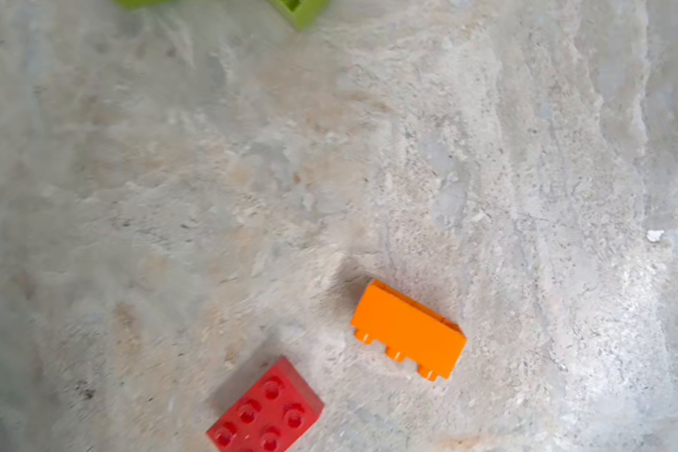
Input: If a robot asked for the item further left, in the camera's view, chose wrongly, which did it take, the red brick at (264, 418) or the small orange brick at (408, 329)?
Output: the small orange brick
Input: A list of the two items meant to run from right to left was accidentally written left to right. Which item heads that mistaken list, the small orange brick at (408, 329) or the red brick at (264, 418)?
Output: the red brick
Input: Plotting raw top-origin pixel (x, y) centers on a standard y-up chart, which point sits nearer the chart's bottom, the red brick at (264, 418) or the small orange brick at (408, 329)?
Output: the small orange brick
